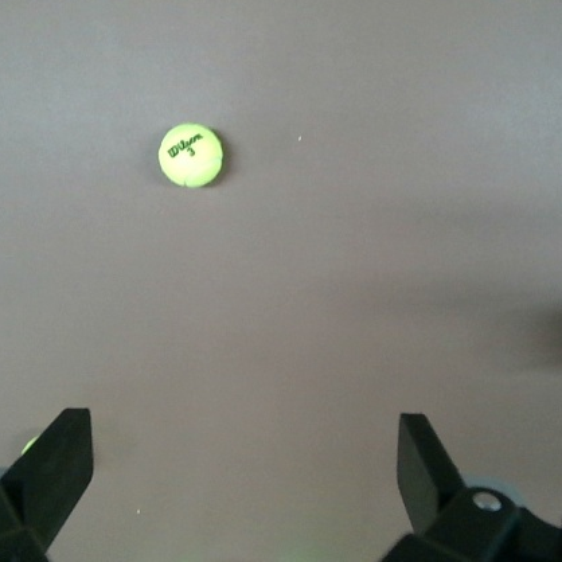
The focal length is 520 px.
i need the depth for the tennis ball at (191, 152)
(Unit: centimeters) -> I'd estimate 54.4 centimeters.
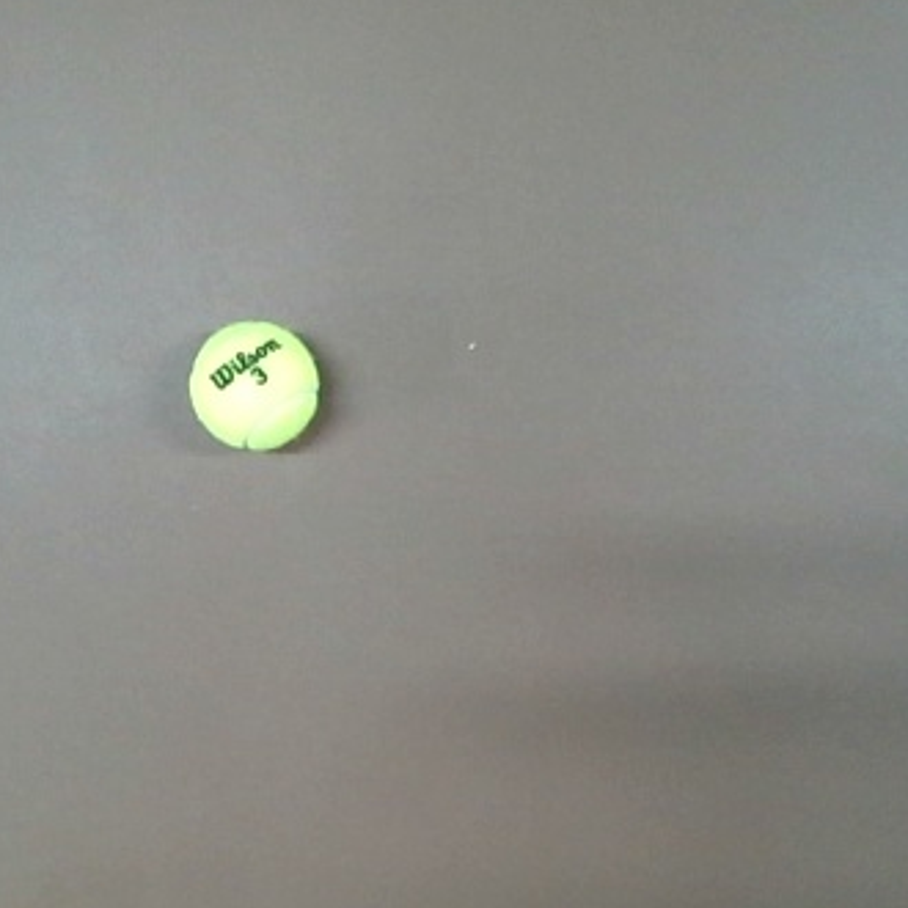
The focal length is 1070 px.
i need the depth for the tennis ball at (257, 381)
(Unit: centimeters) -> I'd estimate 54.7 centimeters.
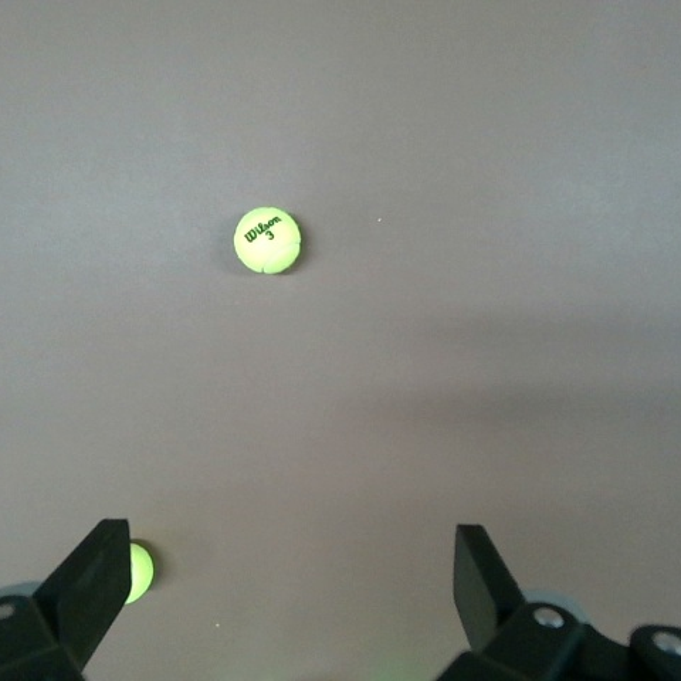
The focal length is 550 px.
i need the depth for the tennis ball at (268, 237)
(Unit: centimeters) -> I'd estimate 54.7 centimeters.
